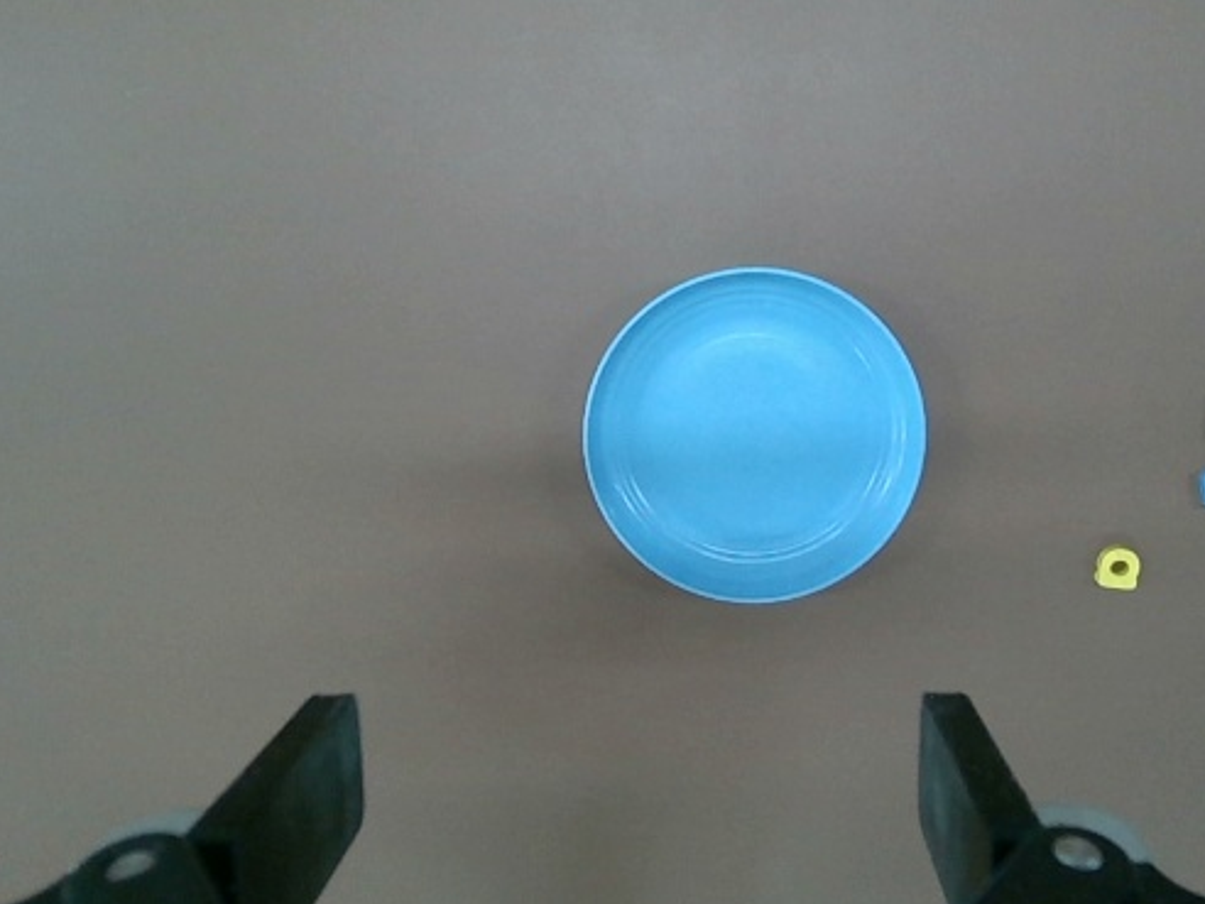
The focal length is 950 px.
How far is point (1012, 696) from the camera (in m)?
0.59
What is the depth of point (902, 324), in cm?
56.4
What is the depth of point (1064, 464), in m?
0.57
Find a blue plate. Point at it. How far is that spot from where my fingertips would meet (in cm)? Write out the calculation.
Where the fingertips would meet: pixel (643, 715), depth ≈ 16.4 cm
Blue plate: pixel (753, 432), depth ≈ 56.7 cm
Forward = object depth − fingertip depth = 56.7 − 16.4 = 40.3 cm
Right of the fingertips ≈ 4.0 cm
Down from the fingertips ≈ -1.7 cm
Distance = √(forward² + right² + down²) = √(40.3² + 4.0² + (-1.7)²) = 40.5 cm
